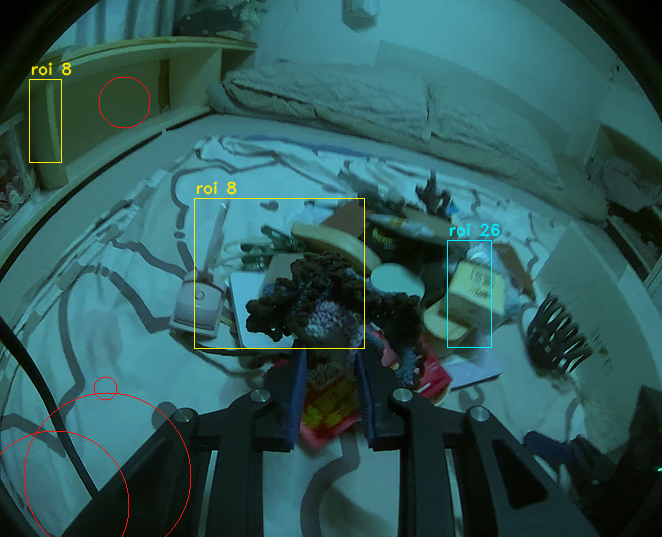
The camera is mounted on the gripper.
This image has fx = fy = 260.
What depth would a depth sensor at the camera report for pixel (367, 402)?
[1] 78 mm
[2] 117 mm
[1] 78 mm
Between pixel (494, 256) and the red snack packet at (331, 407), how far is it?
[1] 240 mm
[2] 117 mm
[1] 240 mm
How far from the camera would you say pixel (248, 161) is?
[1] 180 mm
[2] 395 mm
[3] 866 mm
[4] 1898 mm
[2] 395 mm
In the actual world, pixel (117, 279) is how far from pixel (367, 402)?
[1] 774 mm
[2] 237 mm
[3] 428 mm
[2] 237 mm
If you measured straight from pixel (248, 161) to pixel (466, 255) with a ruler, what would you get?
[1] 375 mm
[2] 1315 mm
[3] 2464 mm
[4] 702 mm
[1] 375 mm
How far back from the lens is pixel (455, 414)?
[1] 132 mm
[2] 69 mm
[2] 69 mm
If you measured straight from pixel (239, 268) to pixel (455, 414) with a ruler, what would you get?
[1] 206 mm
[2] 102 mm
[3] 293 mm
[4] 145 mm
[1] 206 mm
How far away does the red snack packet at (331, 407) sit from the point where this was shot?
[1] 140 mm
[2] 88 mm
[1] 140 mm
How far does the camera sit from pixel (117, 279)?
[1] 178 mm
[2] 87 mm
[1] 178 mm
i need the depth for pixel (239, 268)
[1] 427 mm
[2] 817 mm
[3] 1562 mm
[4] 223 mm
[4] 223 mm
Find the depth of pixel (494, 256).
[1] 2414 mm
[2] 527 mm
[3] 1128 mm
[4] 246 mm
[4] 246 mm
